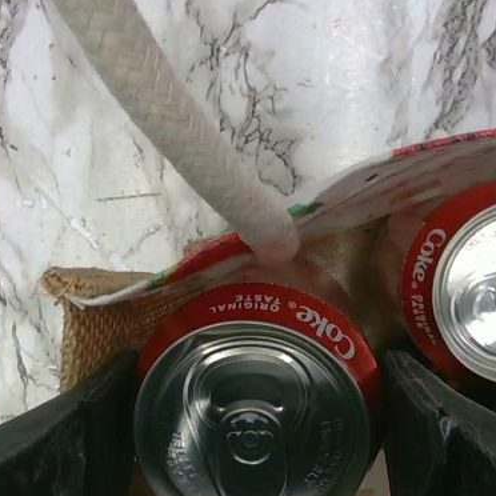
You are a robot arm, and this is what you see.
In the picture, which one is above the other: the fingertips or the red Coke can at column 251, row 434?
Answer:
the fingertips
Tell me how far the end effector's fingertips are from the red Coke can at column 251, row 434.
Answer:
~3.6 cm
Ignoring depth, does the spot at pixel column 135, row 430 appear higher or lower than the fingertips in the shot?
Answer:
lower
